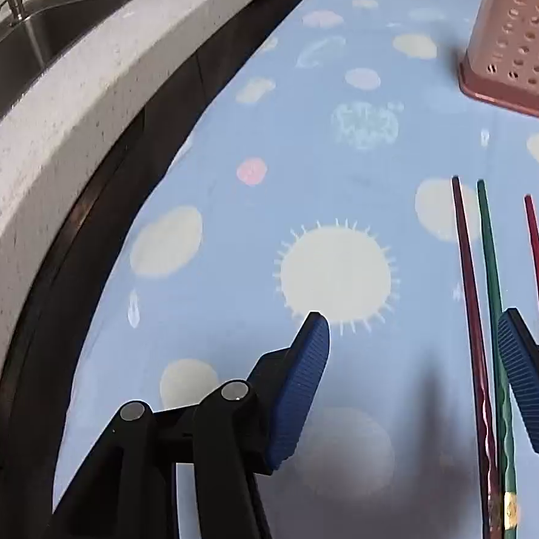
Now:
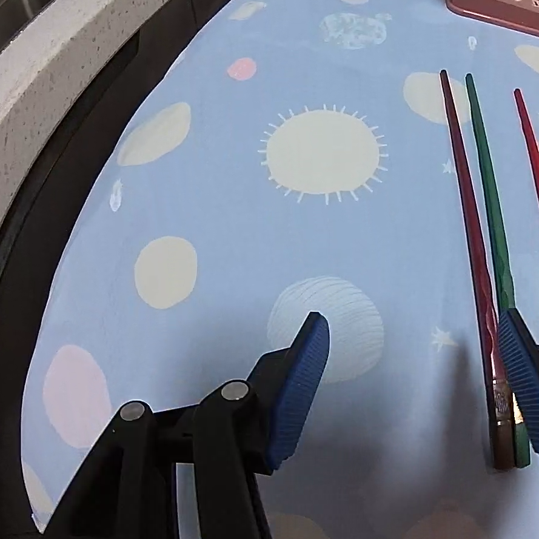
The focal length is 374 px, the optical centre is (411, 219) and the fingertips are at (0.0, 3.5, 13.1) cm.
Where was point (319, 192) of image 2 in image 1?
[334, 321]
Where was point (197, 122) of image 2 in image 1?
[208, 233]
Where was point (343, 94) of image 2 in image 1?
[354, 206]
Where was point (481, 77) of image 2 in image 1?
[492, 183]
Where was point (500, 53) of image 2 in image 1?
[512, 148]
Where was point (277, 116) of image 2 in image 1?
[289, 233]
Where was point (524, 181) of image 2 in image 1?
[529, 297]
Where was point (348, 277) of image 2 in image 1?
[360, 406]
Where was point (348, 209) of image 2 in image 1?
[362, 340]
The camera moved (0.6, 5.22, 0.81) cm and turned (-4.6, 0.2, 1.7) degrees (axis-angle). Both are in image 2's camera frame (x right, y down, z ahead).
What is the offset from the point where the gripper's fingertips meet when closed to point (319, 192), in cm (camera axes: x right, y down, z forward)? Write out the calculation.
In image 1: (334, 321)
Lens distortion: small
Corrected for the turn = (334, 321) rotated by (4.6, -0.2, -1.7) degrees = (337, 292)
Parallax in y = 292 - 192 = 100 px
Pixels from centre = 292 - 219 = 73 px
Depth = (focal length · move down - pixels from centre · move ahead) / parallax = (374 · 5.22 - 73 · 0.81) / 100 = (1952.28 - 59.13) / 100 = 1893.15 / 100 = 18.9 cm
Right of the camera = (x - centre x) · depth / focal length = (319 - 411) · 18.9 / 374 = -4.6 cm
Down from the camera = (y - centre y) · depth / focal length = (192 - 219) · 18.9 / 374 = -1.4 cm
Offset = (right, down, depth) - fingertips = (-4.6, -1.4, 18.9) - (0.0, 3.5, 13.1) = (-4.6, -4.9, 5.8) cm
Between the fingers? no
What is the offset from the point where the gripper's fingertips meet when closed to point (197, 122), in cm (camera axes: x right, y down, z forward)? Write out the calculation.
In image 1: (208, 233)
Lens distortion: too large to triangulate
Depth by eye ≈ 18.7 cm
Right of the camera ≈ -12.4 cm
Down from the camera ≈ -5.6 cm
Offset = (right, down, depth) - fingertips = (-12.4, -5.6, 18.7) - (0.0, 3.5, 13.1) = (-12.4, -9.1, 5.6) cm
Between the fingers? no
